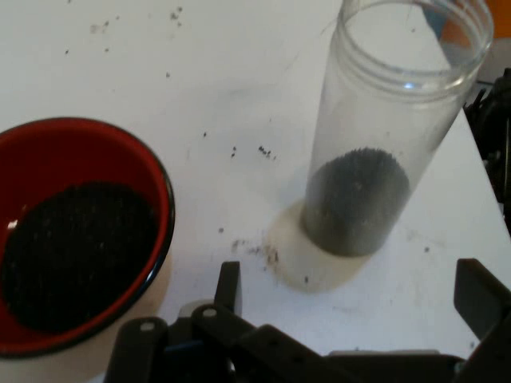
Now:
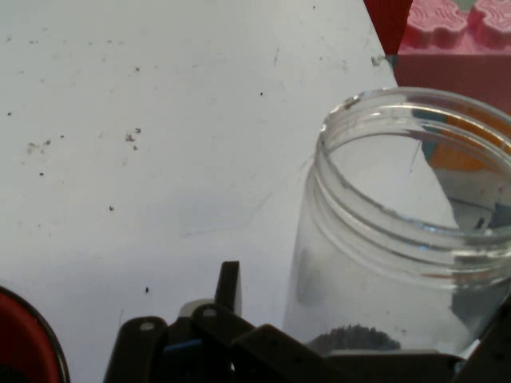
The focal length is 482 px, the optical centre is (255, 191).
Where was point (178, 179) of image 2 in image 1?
[219, 49]
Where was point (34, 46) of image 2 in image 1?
out of view
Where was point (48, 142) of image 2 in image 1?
[107, 23]
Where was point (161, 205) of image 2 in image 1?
[208, 71]
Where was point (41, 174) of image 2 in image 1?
[106, 50]
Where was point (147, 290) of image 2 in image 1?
[205, 134]
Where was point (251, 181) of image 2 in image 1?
[279, 48]
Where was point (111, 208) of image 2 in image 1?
[167, 75]
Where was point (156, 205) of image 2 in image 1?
[203, 71]
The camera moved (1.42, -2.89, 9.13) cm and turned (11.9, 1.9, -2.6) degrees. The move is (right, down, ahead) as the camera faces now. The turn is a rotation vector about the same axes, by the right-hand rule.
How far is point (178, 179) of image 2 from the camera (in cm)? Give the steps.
Same point in image 1: (219, 49)
Lens distortion: small
With the camera's turn undone = (219, 49) rotated by (-11.9, -1.9, 2.6) degrees = (209, 151)
Parallax in x = 209 − 178 = 31 px
Pixels from centre = 209 − 255 = -46 px
Depth = (focal length × move right − pixels from centre × move ahead) / parallax = (482 × 1.42 − (-46) × 9.13) / 31 = (684.44 − (-419.98)) / 31 = 1104.42 / 31 = 35.6 cm
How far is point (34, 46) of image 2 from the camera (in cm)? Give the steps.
Same point in image 1: out of view, so can't triangulate
Estimated depth ≈ 47.0 cm
